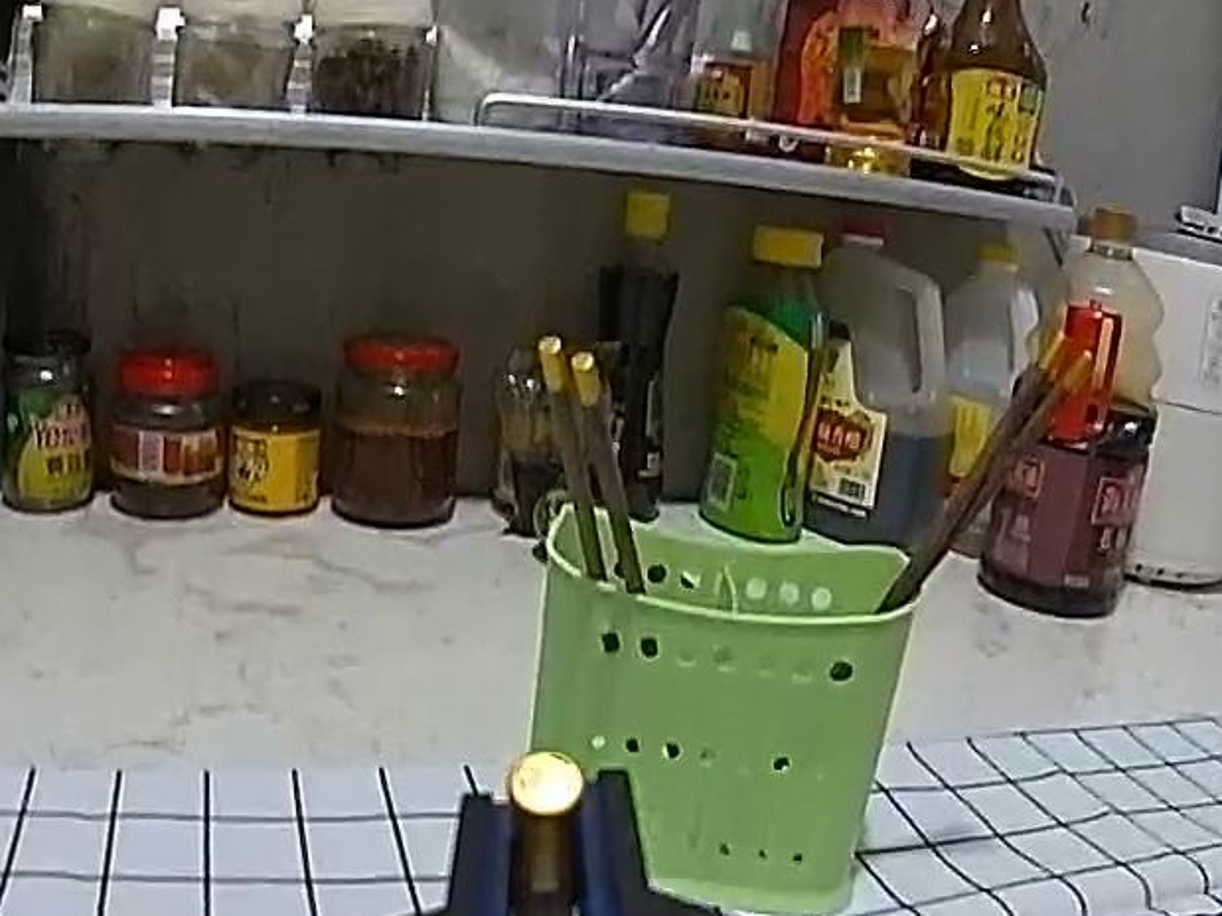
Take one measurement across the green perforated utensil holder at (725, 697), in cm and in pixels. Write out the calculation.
Actual span ≈ 13.6 cm
Opposite edges: (536, 676), (885, 743)
Span in pixels = √((885 - 536)² + (743 - 676)²) = 355 px
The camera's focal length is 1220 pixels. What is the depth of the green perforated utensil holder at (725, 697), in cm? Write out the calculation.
Depth = focal length × actual span / span in pixels = 1220 × 13.6 / 355 = 46.7 cm
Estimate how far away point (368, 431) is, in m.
0.859
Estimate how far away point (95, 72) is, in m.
0.708
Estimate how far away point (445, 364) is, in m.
0.861
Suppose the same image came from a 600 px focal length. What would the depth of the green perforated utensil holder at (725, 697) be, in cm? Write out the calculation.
Depth = focal length × actual span / span in pixels = 600 × 13.6 / 355 = 23.0 cm
